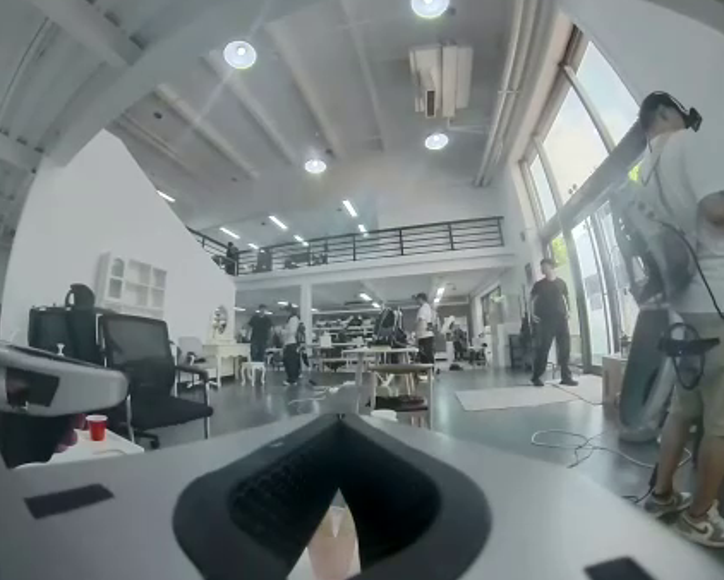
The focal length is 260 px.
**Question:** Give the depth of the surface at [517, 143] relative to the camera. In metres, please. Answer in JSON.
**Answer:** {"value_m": 4.038}

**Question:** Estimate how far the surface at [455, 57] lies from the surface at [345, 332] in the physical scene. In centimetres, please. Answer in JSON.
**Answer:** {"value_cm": 571.3}

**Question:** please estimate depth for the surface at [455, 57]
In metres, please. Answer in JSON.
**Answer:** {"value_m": 3.100}

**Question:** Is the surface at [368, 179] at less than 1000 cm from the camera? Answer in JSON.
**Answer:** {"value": true}

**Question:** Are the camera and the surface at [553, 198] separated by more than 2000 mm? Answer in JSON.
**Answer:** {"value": true}

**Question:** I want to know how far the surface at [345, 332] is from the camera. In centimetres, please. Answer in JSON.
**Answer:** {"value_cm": 598.5}

